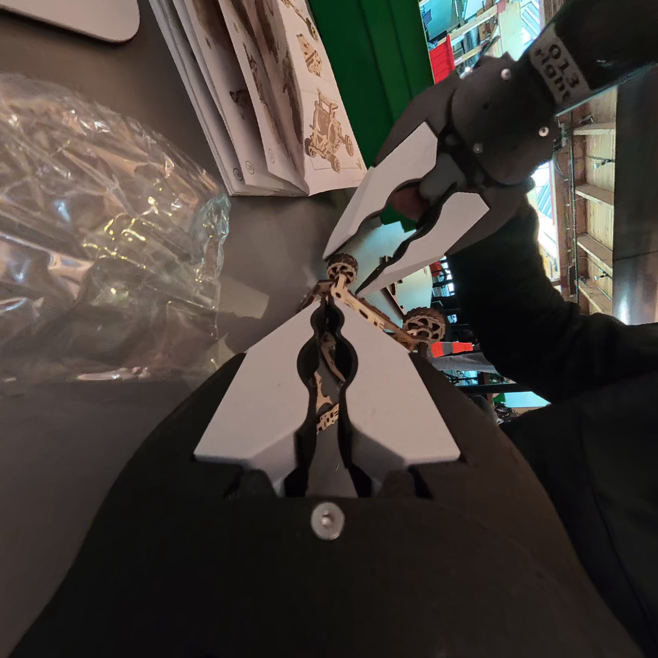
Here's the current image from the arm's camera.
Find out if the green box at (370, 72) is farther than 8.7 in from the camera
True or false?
True.

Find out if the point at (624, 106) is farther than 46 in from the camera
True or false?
True.

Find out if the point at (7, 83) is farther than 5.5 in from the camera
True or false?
False.

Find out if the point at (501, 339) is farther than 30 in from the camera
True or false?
False.

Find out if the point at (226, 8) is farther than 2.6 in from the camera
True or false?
True.

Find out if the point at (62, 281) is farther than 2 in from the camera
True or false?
True.

